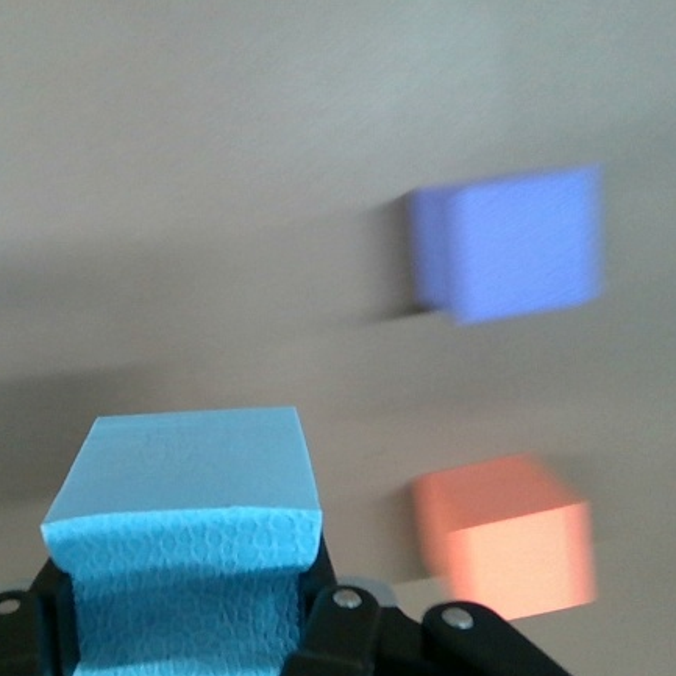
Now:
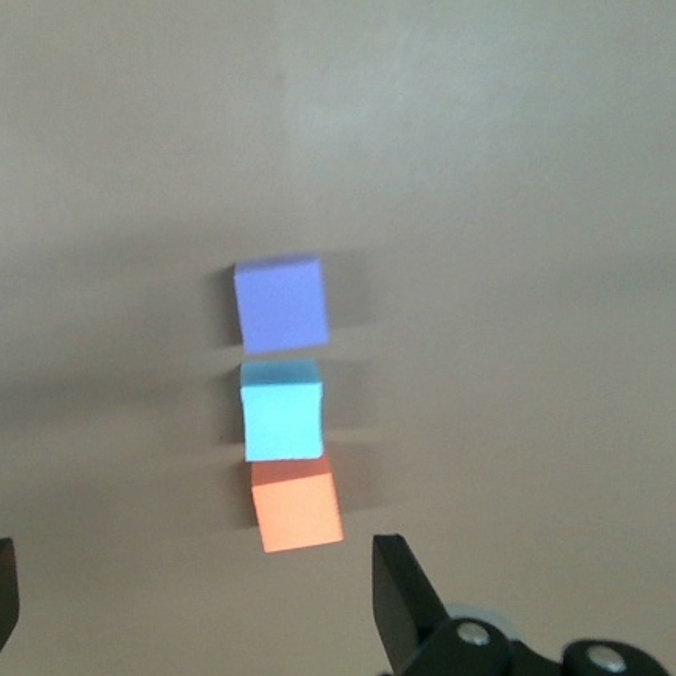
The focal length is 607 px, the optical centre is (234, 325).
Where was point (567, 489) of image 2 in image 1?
out of view
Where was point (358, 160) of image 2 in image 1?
[609, 20]
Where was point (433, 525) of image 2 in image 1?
[670, 564]
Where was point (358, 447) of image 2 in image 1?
[574, 458]
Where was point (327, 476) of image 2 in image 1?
[573, 508]
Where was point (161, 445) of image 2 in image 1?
hidden
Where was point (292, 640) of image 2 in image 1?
out of view
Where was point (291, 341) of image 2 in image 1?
[539, 297]
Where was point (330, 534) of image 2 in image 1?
[576, 594]
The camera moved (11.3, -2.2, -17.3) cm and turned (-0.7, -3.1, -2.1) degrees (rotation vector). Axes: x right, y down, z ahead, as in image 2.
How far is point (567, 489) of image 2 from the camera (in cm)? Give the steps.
Match in image 1: out of view, so can't triangulate
Depth ≈ 52.5 cm
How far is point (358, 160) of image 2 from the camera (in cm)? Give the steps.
Match in image 1: (609, 20)
Lens distortion: small
Without the rotation = (609, 20) rotated by (0.7, 3.1, 2.1) degrees = (670, 14)
Disparity in x = 670 - 358 = 312 px
Pixels from centre = 670 - 234 = 436 px
Depth = (focal length × move right - pixels from centre × move ahead) / disparity = (607 × 11.3 - 436 × (-17.3)) / 312 = (6859.1 - (-7542.8)) / 312 = 14401.9 / 312 = 46.2 cm
